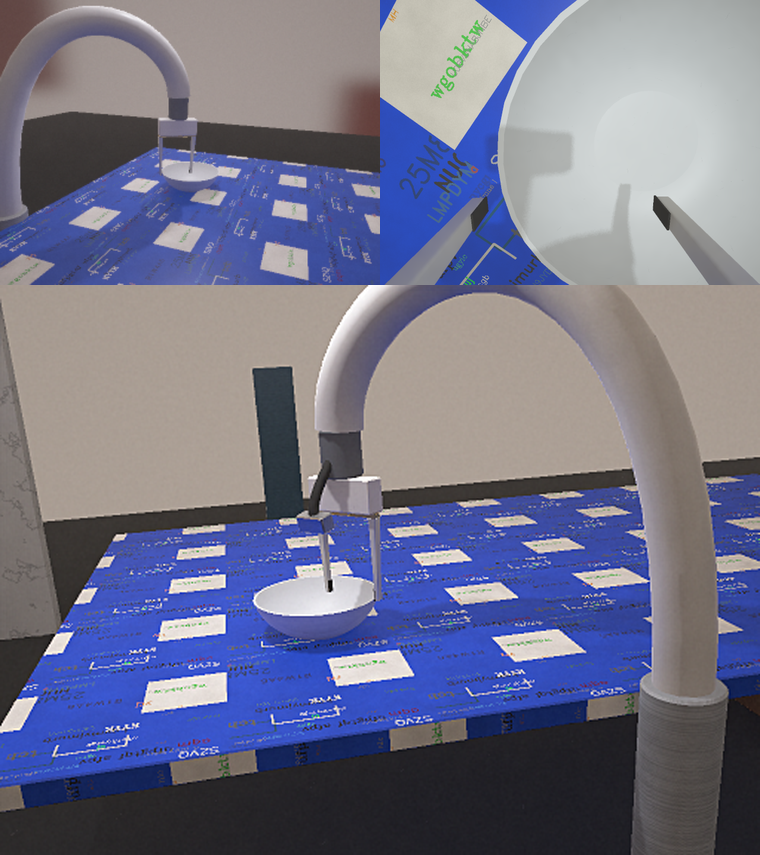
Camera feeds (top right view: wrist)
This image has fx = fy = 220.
1. What is the depth value of the bowl at pixel (x=636, y=138)?
about 159mm
2. what is distance between the bowl at pixel (x=636, y=138) and the spot at pixel (x=613, y=153)
about 19mm
3. How far does the camera sit from the spot at pixel (x=681, y=250)?
about 151mm
4. does the camera sit more than 100mm from the spot at pixel (x=663, y=271)
yes
5. From this vantage point, how far off is the spot at pixel (x=622, y=244)?
about 155mm
6. What's the depth of the spot at pixel (x=613, y=153) in this frame?
about 162mm
